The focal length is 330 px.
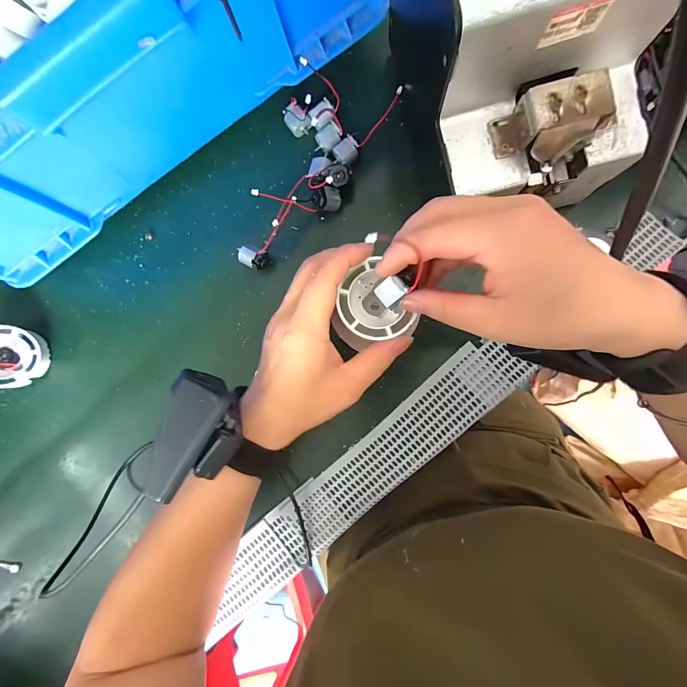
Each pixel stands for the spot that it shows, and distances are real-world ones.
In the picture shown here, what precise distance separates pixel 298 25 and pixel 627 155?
0.25 metres

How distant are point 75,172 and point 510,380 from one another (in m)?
0.38

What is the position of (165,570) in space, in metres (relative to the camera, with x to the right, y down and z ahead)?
(-0.115, 0.147, 0.217)

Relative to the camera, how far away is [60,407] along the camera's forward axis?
1.075 ft

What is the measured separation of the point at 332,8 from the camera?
0.831ft

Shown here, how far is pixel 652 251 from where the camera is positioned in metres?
0.28

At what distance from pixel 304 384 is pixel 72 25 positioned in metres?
0.22

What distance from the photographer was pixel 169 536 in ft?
0.71

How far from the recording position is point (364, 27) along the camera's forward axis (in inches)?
10.49

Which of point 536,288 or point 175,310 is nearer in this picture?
point 536,288

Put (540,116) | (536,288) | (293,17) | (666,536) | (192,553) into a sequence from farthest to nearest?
(666,536) > (293,17) > (192,553) > (540,116) > (536,288)

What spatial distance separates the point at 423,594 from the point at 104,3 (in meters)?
0.35

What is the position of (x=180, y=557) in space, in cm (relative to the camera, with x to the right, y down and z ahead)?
(-10.7, 14.0, 21.9)

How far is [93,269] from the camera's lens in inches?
12.62

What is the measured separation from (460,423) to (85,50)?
1.133ft

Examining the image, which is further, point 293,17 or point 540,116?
point 293,17

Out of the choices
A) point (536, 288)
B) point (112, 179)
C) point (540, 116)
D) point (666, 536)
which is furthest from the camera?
point (666, 536)

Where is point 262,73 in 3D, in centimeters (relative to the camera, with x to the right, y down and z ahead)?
(-6.4, -21.3, 26.4)

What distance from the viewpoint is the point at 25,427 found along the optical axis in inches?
12.96

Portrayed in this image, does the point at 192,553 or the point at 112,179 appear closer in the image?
the point at 192,553

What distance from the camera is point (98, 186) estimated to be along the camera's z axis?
0.27m

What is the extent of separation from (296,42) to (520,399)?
420 millimetres

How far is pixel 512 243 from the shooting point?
14.1 cm
